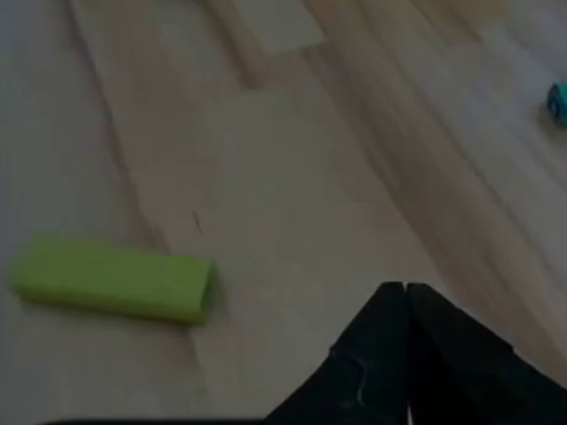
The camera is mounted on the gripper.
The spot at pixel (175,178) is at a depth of 10.5 inches.
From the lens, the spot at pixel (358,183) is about 10.4 inches away.
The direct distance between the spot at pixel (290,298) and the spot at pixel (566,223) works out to 5.6 inches.
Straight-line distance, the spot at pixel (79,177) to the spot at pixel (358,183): 5.2 inches.
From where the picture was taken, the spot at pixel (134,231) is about 9.8 inches away.
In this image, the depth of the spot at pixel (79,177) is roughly 10.5 inches.
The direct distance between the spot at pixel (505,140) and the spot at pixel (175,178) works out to 6.9 inches.
